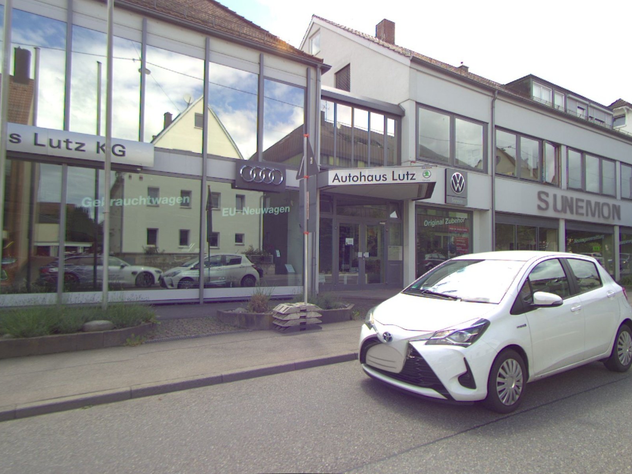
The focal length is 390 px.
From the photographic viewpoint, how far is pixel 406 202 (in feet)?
43.0

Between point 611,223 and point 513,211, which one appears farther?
point 611,223

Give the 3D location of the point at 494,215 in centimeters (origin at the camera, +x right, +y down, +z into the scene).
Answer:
(712, -80, 1584)

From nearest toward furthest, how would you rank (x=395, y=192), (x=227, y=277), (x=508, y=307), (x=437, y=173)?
(x=508, y=307) → (x=227, y=277) → (x=395, y=192) → (x=437, y=173)

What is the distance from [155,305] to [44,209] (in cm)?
1634

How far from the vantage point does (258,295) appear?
301 inches

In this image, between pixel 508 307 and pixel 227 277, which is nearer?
pixel 508 307

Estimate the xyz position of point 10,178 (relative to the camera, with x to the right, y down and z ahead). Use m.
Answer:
(-8.99, -1.65, 11.11)

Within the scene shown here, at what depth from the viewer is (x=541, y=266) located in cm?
462

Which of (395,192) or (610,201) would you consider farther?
(610,201)

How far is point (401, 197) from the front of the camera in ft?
43.3

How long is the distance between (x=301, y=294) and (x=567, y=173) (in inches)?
775

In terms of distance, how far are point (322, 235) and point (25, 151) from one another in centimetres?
1119

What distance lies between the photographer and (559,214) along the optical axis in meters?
18.4

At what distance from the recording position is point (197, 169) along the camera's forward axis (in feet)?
30.6

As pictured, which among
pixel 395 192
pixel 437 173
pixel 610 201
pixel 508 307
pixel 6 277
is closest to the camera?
pixel 508 307

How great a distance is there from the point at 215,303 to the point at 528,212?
14.5 meters

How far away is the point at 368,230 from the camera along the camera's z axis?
18.6 meters

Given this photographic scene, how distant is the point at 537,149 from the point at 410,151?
7.77m

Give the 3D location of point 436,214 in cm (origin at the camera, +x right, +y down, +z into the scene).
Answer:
(530, -95, 1736)

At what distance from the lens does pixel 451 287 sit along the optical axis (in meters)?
4.48

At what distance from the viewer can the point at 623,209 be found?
21721mm

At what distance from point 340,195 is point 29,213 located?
54.5ft
